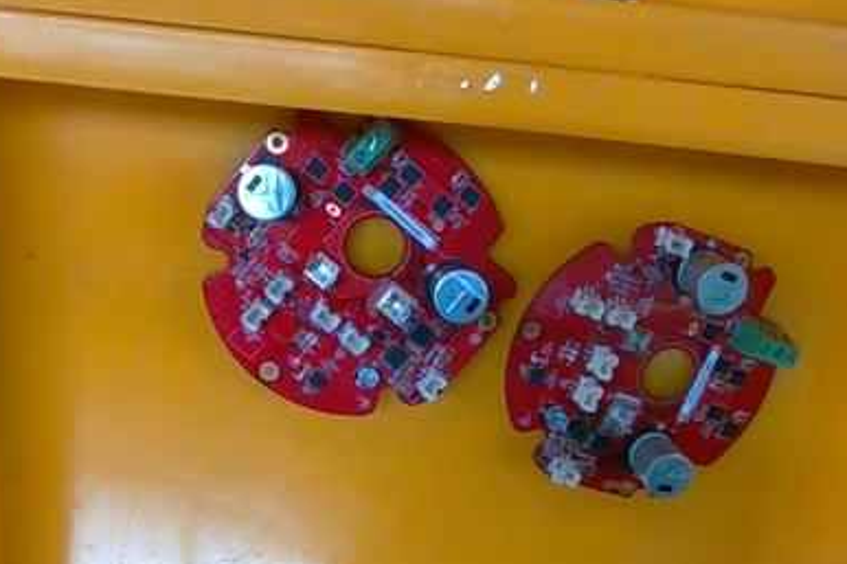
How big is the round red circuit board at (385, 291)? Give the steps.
True size ≈ 9.1 cm
Edge pixels: (239, 169), (468, 360)
Size in pixels = √((468 - 239)² + (360 - 169)²) = 298 px
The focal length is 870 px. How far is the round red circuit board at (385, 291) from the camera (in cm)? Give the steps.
Depth = focal length × true size / size in pixels = 870 × 9.1 / 298 = 26.6 cm
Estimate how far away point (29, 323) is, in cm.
27.5
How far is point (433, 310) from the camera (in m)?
0.27
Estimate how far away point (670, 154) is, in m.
0.26
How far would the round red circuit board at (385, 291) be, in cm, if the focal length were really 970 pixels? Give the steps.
Depth = focal length × true size / size in pixels = 970 × 9.1 / 298 = 29.6 cm
